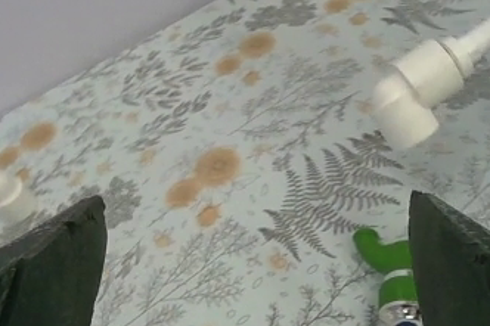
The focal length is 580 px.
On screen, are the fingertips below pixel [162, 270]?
No
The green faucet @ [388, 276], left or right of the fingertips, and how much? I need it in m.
Right 0.090 m
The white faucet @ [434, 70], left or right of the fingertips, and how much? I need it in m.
Right 0.101 m
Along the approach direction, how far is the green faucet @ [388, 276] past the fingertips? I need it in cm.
About 10.8 cm
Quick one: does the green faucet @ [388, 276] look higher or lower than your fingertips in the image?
Lower
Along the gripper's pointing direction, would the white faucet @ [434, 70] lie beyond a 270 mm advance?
No
